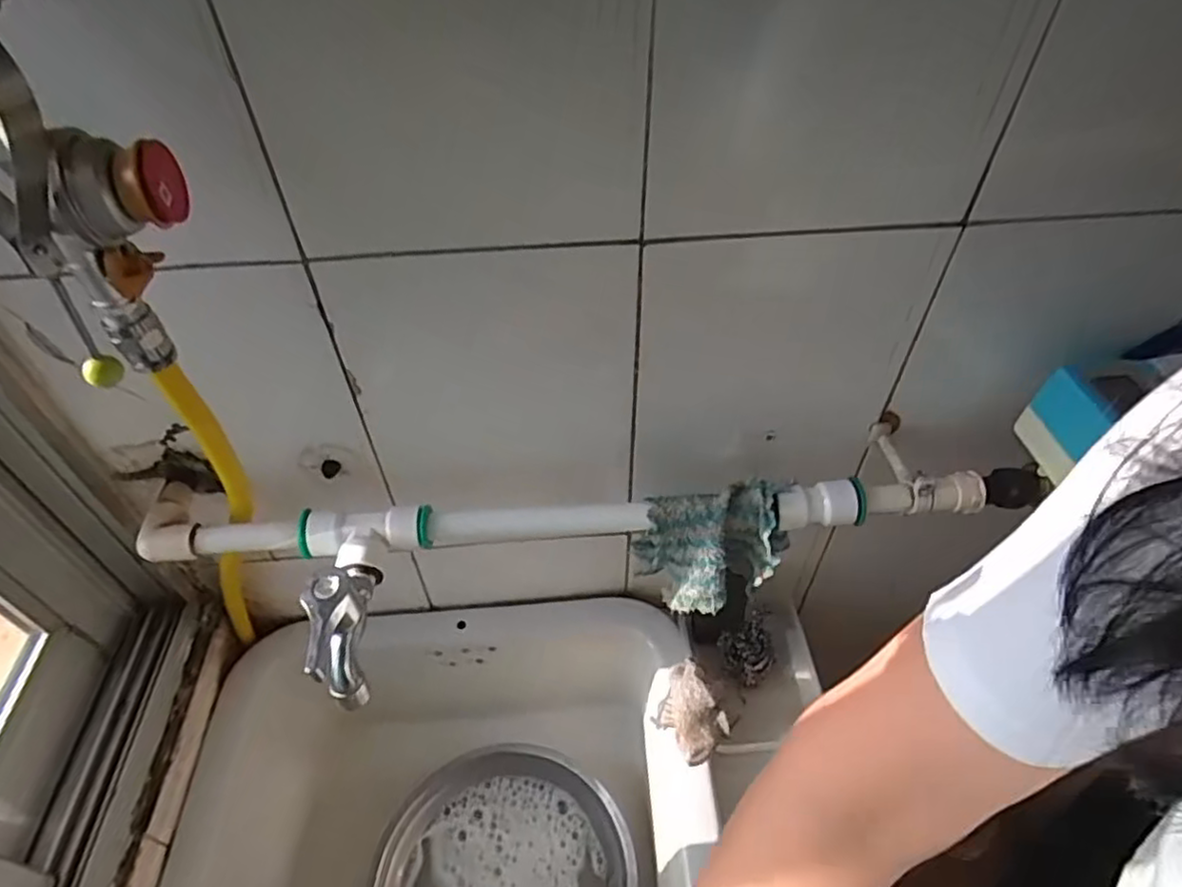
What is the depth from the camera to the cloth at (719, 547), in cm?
51.5
